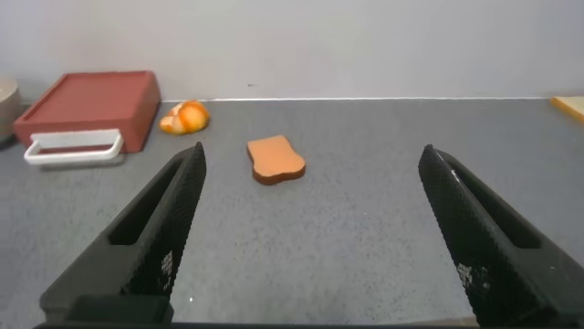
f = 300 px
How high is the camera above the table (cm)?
36.9 cm
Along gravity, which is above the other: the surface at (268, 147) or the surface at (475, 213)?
The surface at (475, 213)
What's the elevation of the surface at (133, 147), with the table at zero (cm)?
1.9 cm
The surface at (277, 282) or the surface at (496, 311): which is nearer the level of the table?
The surface at (277, 282)
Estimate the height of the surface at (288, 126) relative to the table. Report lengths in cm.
0.0 cm
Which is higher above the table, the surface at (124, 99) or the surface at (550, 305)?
The surface at (550, 305)
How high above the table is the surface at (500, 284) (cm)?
29.8 cm
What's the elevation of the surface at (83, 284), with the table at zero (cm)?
30.6 cm
